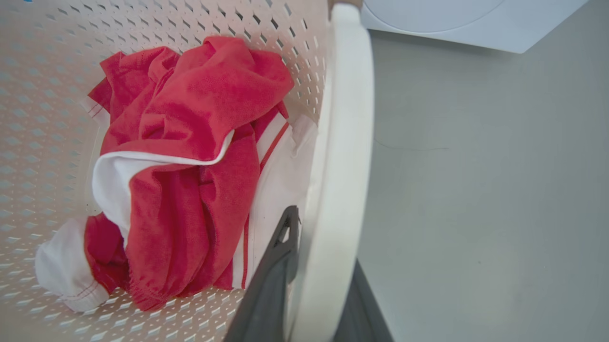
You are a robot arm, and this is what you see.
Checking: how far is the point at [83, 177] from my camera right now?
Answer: approx. 23.4 centimeters
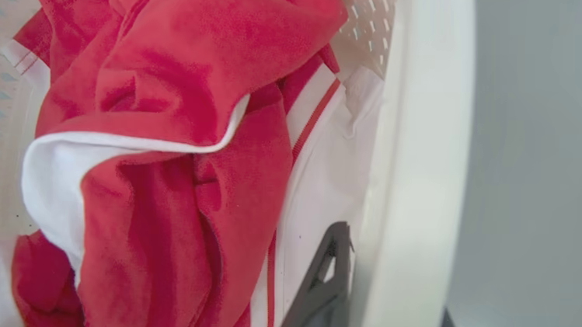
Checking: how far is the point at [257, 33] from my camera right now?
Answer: approx. 14.0 centimeters
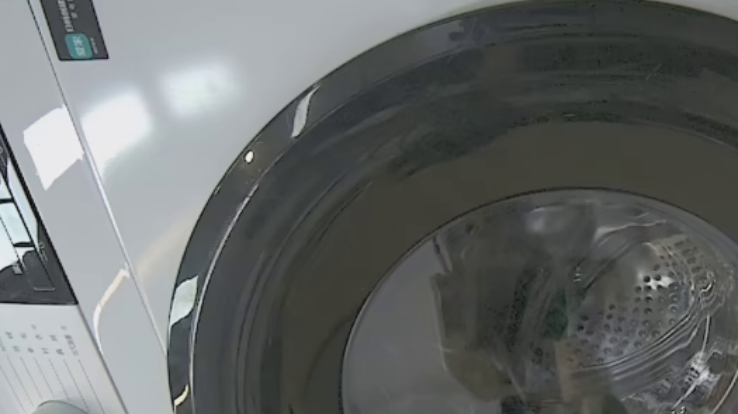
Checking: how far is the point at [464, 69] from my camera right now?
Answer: approx. 31.4 centimeters
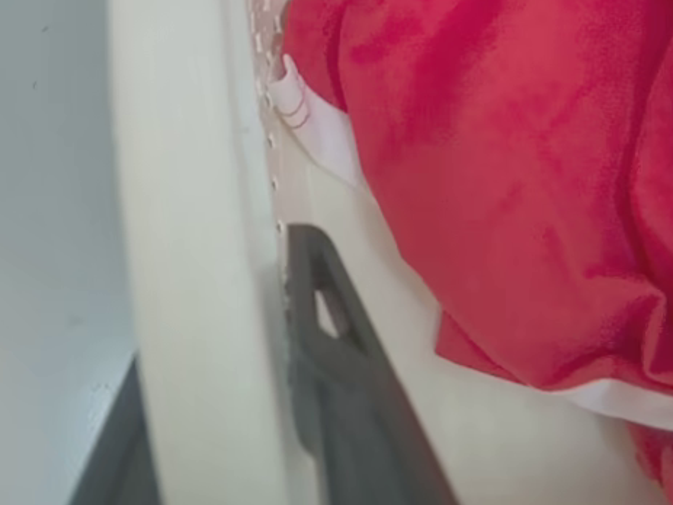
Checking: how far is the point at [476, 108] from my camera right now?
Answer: approx. 17.7 centimeters
